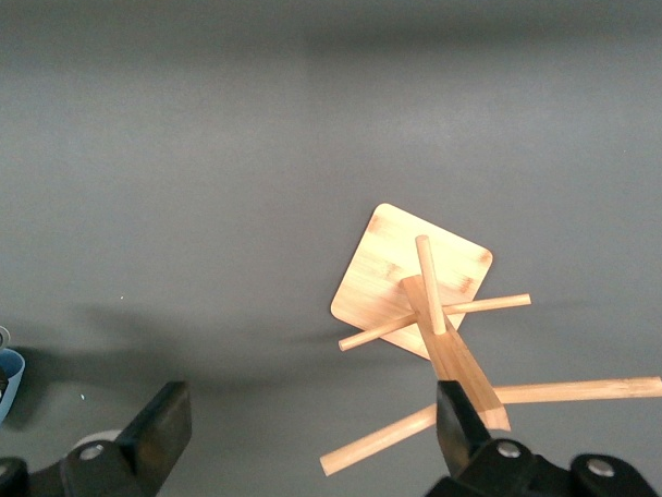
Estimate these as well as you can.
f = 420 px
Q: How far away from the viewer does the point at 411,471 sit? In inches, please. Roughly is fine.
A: about 23 inches
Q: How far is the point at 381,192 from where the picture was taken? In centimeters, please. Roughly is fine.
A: about 54 centimeters
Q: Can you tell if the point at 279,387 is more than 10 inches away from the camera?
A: yes
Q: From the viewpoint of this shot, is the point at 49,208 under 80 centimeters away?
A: yes
